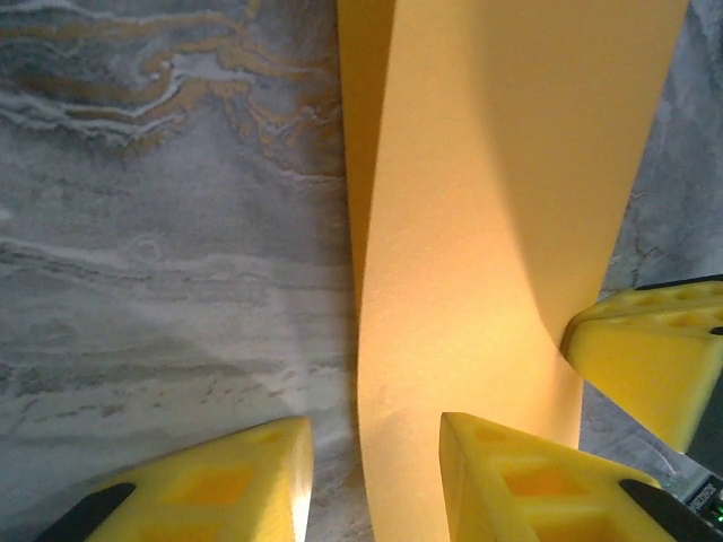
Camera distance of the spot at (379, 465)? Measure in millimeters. 109 mm
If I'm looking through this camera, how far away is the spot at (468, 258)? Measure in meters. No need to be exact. 0.10 m
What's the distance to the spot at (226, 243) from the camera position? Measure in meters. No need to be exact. 0.07 m
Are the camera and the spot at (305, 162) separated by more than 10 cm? no
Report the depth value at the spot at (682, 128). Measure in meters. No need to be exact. 0.15 m
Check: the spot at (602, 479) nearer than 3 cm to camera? no
